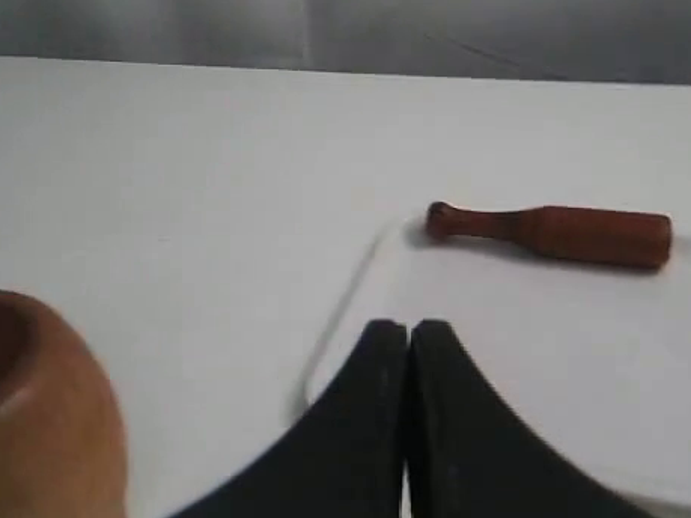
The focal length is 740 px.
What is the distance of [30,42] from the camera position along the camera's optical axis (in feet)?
3.046

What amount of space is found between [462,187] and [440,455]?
47.0 cm

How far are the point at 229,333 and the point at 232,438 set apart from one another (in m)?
0.077

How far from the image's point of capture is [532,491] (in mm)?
69

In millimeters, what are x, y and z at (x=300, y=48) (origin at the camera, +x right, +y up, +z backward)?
(-53, 247, -864)

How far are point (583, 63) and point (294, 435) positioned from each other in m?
0.782

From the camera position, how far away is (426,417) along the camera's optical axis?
0.088 m

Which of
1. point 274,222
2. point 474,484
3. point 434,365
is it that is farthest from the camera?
point 274,222

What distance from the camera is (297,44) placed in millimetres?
861

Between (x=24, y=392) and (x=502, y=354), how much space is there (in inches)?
9.23

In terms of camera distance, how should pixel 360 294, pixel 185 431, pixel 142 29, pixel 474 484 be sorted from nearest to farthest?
pixel 474 484 < pixel 185 431 < pixel 360 294 < pixel 142 29

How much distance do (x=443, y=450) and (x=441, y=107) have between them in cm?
59.8

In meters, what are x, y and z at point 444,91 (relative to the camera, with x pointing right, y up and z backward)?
(0.093, 0.157, -0.681)

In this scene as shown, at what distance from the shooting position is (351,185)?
551 millimetres

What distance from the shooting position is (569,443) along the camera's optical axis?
0.343 metres

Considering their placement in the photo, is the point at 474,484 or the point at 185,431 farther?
the point at 185,431

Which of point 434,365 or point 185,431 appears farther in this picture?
point 185,431

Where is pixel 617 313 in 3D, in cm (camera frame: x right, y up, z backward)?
(15.2, -3.1, -40.9)

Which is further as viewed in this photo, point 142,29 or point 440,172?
point 142,29

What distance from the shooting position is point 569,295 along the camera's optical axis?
425 mm

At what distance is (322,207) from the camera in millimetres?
531

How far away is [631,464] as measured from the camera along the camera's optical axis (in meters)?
0.331

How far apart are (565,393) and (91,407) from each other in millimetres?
220
